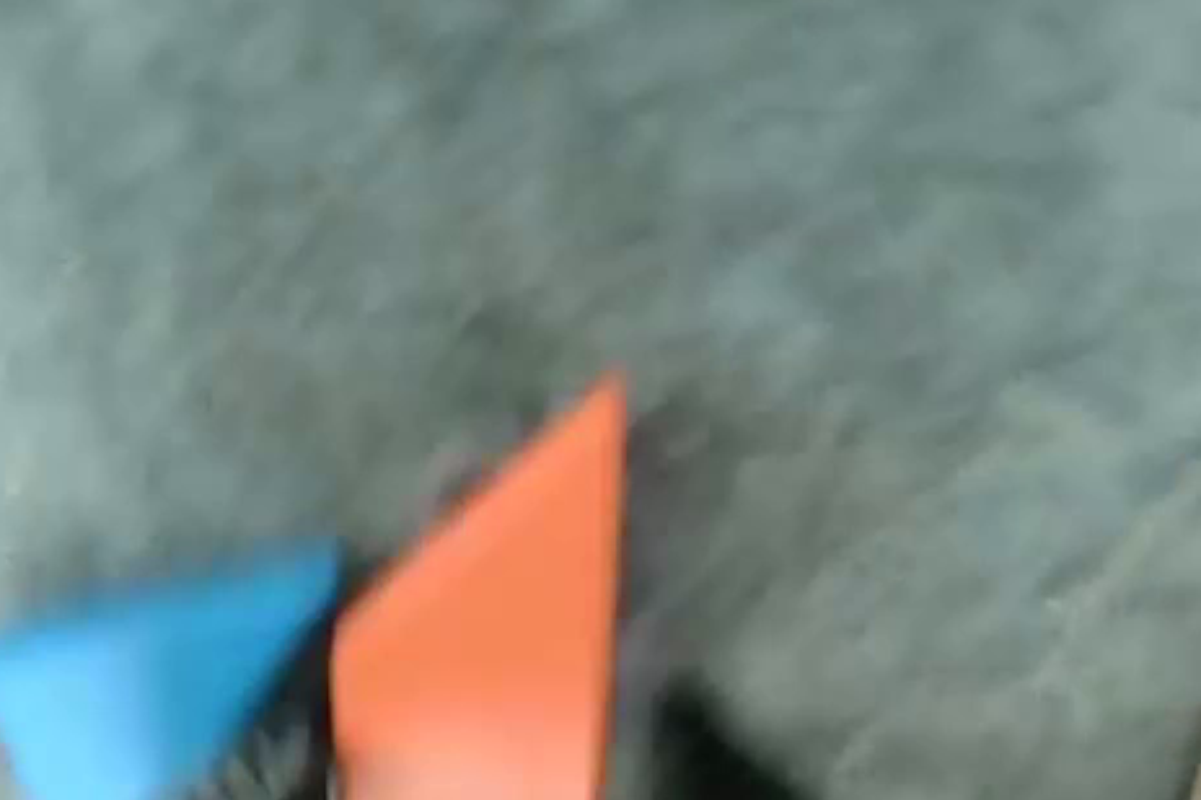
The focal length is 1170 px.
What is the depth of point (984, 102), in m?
0.090
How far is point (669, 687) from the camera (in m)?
0.115
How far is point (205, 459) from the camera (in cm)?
10.4
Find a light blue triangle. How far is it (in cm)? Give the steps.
Position in the image: (138, 695)
Endpoints: (10, 763), (338, 596)
Apparent size = √((338 - 10)² + (763 - 596)²) = 368 px
Physical size ≈ 3.3 cm
Depth = focal length · physical size / apparent size = 1170 · 3.3 / 368 = 10.5 cm
